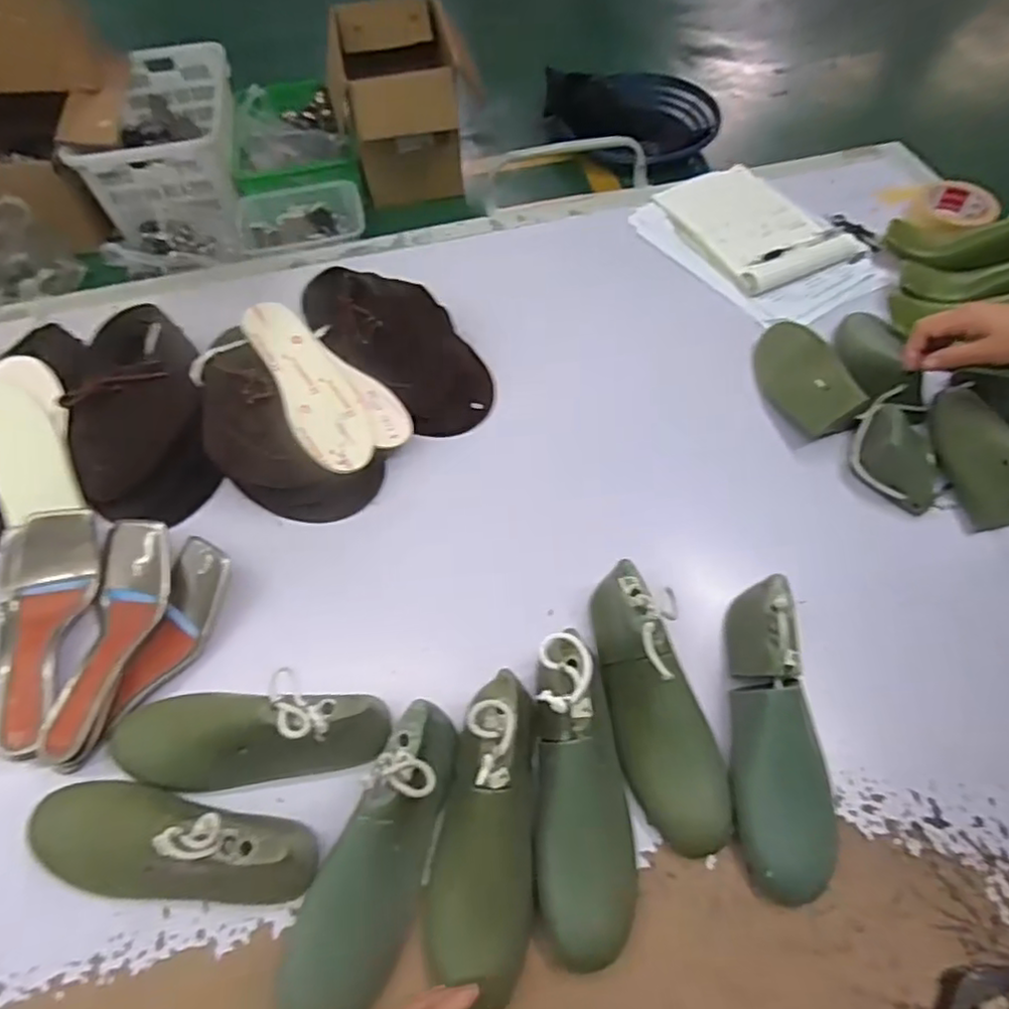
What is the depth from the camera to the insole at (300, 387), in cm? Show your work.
Edges: (268, 302), (352, 473)
Physical span across the view ≈ 22.3 cm
Span in the image = √((352 − 268)² + (473 − 302)²) = 191 px
Focal length ≈ 660 px
Distance from the camera = focal length × physical span / span in the image = 660 × 22.3 / 191 = 77.1 cm
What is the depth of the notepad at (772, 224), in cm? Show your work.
Edges: (653, 197), (865, 250)
Physical span across the view ≈ 32.7 cm
Span in the image = √((865 − 653)² + (250 − 197)²) = 219 px
Distance from the camera = focal length × physical span / span in the image = 660 × 32.7 / 219 = 98.5 cm
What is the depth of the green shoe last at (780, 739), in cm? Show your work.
Edges: (745, 591), (801, 904)
Physical span across the view ≈ 27.3 cm
Span in the image = √((801 − 745)² + (904 − 591)²) = 318 px
Distance from the camera = focal length × physical span / span in the image = 660 × 27.3 / 318 = 56.7 cm
